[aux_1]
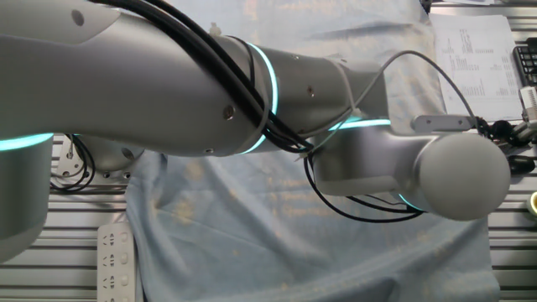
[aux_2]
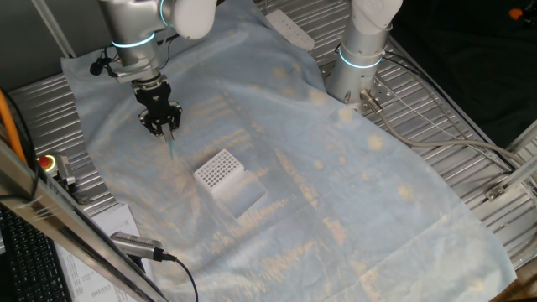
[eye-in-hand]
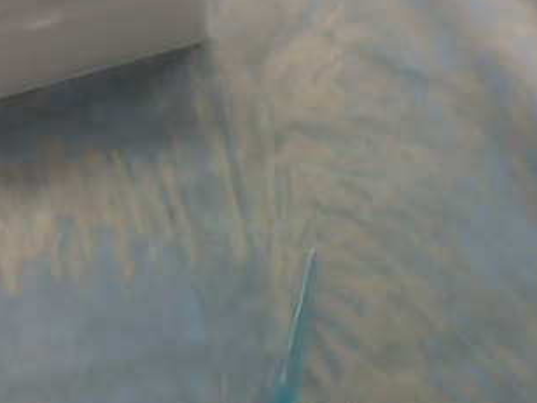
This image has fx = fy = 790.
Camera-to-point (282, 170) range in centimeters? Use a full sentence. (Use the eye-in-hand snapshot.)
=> As far as I can tell, point (282, 170) is 29.9 cm from the camera.
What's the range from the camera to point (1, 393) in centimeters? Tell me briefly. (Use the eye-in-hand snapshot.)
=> Measured from the camera, point (1, 393) is 26.4 cm away.
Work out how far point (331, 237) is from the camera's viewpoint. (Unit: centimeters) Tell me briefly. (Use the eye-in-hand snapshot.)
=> The depth of point (331, 237) is 29.0 cm.
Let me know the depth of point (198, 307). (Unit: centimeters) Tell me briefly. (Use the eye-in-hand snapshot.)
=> Point (198, 307) is at a depth of 27.8 cm.
